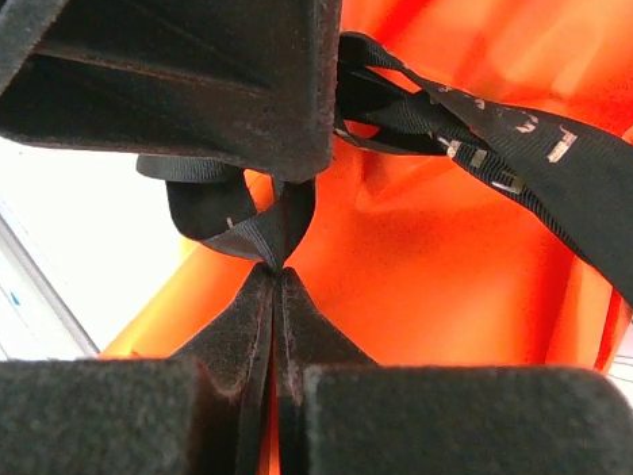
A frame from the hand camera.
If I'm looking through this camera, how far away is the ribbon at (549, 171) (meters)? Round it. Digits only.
0.12
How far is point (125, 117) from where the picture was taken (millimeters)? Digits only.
96
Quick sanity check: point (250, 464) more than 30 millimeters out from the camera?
yes
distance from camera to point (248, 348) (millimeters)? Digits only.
88
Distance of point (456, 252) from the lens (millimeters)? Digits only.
172
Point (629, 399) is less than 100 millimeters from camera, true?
no
